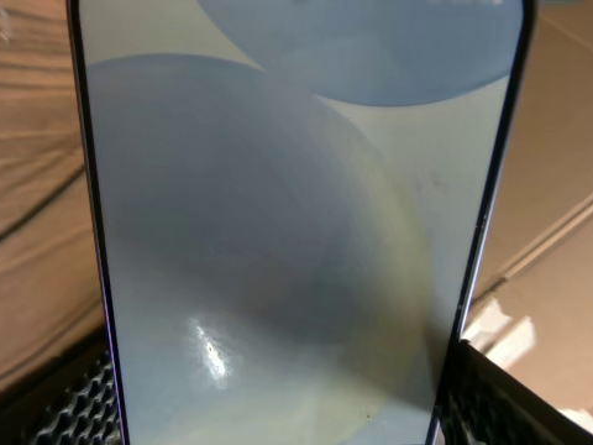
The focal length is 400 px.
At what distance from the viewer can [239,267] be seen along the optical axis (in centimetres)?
7.9

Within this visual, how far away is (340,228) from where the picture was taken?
0.255 feet

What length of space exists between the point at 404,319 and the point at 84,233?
0.276m

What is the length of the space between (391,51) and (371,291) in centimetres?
4.5

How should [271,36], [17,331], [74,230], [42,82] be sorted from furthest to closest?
1. [17,331]
2. [74,230]
3. [42,82]
4. [271,36]

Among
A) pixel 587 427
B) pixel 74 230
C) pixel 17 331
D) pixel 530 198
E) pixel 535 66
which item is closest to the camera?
pixel 74 230

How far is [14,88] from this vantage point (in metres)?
0.168

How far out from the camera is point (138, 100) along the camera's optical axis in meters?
0.067

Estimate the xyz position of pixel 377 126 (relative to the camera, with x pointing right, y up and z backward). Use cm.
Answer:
(1.4, 1.7, -7.1)

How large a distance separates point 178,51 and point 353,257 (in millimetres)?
49

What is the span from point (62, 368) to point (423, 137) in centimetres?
8.1

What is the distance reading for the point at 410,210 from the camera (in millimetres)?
77

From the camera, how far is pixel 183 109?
2.70 inches

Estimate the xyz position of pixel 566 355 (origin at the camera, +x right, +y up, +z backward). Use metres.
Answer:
(0.548, -0.271, -0.849)

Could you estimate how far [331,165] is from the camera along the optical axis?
0.241ft

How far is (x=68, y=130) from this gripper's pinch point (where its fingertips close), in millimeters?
186

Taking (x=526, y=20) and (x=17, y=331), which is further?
(x=17, y=331)

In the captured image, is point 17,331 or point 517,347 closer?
point 17,331

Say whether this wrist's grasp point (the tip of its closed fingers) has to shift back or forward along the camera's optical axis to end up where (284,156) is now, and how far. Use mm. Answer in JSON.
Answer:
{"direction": "back", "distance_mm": 22}

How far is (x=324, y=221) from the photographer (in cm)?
7.7

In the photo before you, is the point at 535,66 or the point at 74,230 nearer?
the point at 74,230

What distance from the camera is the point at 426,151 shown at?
73 mm

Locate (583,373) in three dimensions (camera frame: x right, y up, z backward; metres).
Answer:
(0.582, -0.308, -0.849)

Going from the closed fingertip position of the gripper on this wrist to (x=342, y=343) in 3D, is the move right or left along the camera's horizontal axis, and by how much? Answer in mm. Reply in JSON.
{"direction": "right", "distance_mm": 17}

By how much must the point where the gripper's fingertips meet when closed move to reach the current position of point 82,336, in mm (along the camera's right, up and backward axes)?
(-228, -92, -328)

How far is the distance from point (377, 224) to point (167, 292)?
1.73 inches
